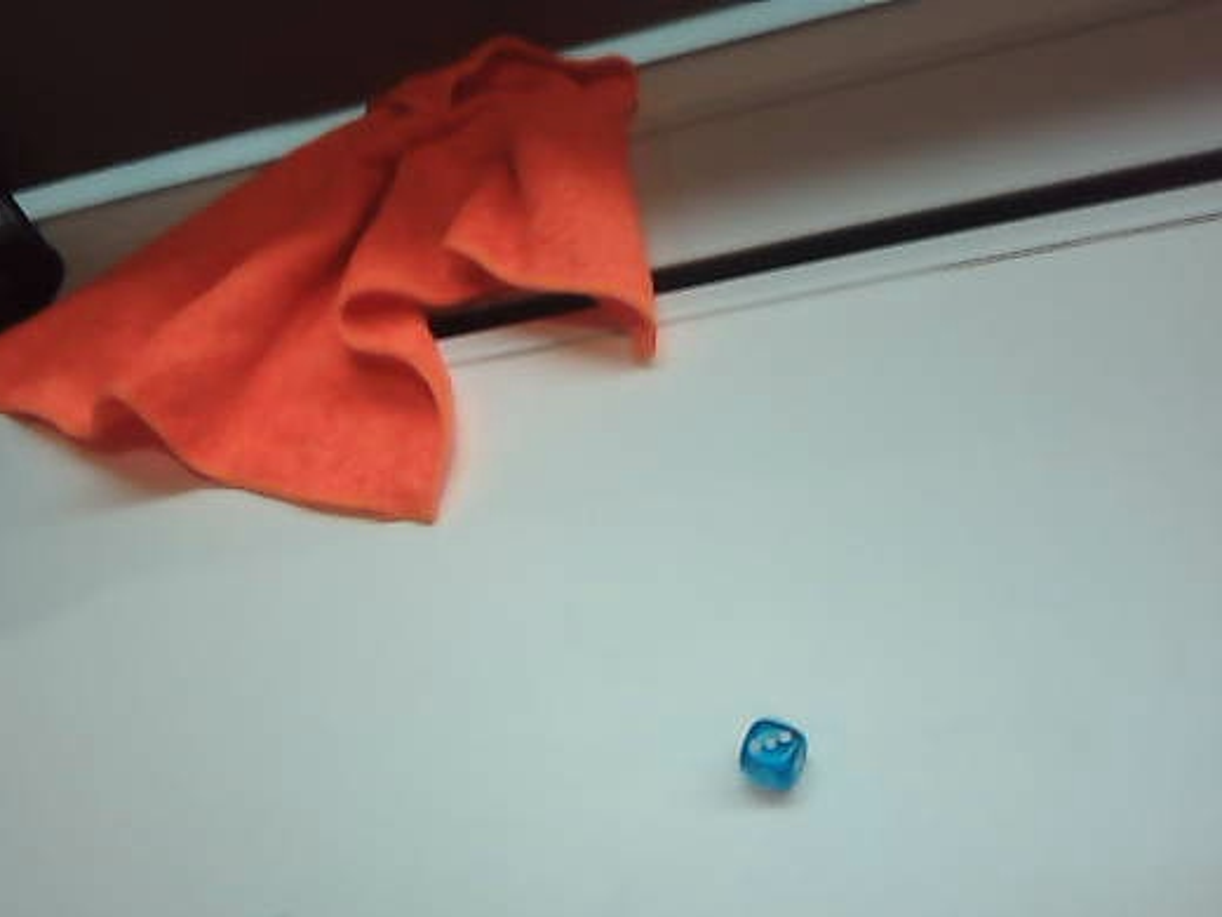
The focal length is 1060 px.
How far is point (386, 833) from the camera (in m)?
0.258
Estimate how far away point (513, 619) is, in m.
0.285
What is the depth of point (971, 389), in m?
0.288
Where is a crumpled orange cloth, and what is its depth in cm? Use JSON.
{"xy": [356, 309], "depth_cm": 35.2}
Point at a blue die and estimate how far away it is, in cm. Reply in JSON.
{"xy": [774, 753], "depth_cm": 23.0}
